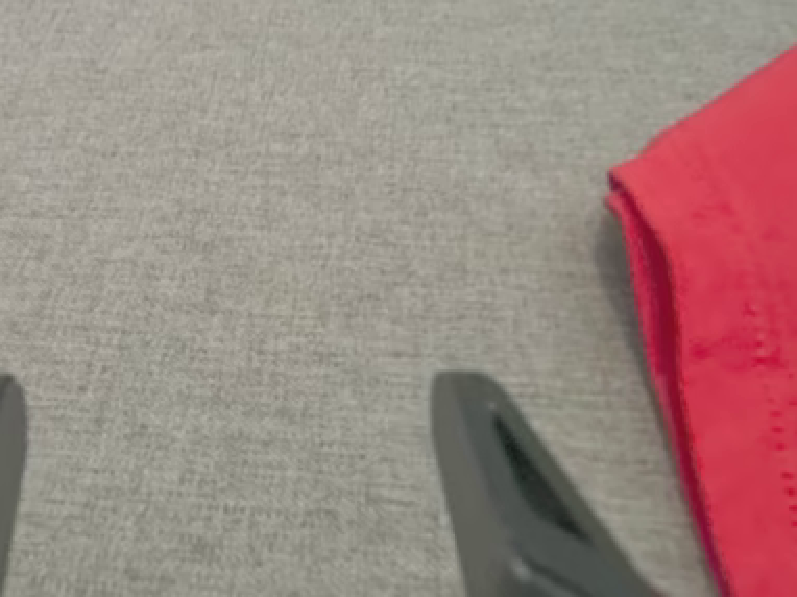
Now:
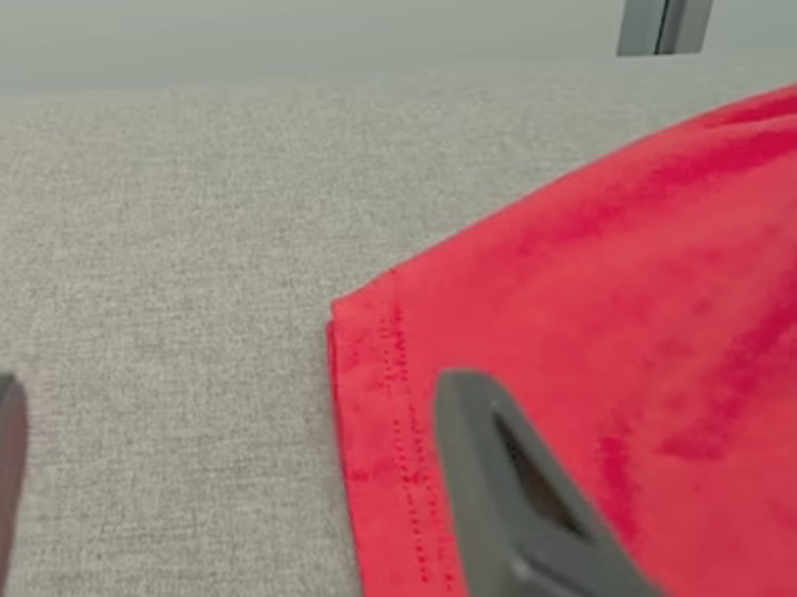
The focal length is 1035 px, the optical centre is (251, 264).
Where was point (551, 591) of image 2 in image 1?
on the gripper
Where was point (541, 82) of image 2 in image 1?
out of view
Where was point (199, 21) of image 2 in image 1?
out of view
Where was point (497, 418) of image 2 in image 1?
on the gripper
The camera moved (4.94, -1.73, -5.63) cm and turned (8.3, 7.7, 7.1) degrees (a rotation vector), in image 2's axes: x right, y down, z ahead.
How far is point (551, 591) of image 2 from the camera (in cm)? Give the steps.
Match in image 1: it moves with the camera, so can't triangulate
Estimated depth ≈ 7.6 cm
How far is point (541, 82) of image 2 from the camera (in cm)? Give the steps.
Match in image 1: out of view, so can't triangulate
Estimated depth ≈ 40.8 cm
